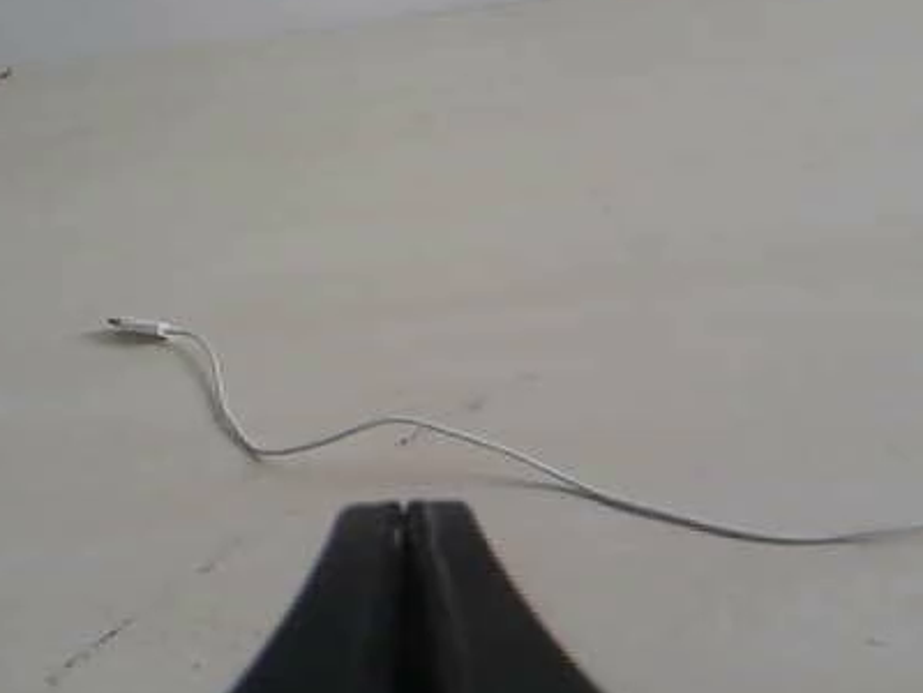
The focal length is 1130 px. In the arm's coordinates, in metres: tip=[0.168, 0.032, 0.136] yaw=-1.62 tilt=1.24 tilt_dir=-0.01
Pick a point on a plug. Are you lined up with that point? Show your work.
Plug: at (139, 329)
Where the gripper would land, going straight down: below the image
Gap right in the image ≈ -0.127 m
Gap up in the image ≈ 0.274 m
Image right, in the arm's axes = (cos(yaw), sin(yaw)) = (cos(-1.62), sin(-1.62)) = (-0.049, -0.999)
Image up, in the arm's axes = (-sin(yaw), cos(yaw)) = (0.999, -0.049)
Move = gap right × image right + gap up × image up = -0.127 × (-0.049, -0.999) + 0.274 × (0.999, -0.049) = (0.280, 0.113) m
New position = tip + move = (0.168, 0.032) + (0.280, 0.113) = (0.448, 0.145) m
Distance to move = √(0.280² + 0.113²) = 0.302 m
Lined up (within 0.02 m)? 0.302 ≥ 0.02, so no
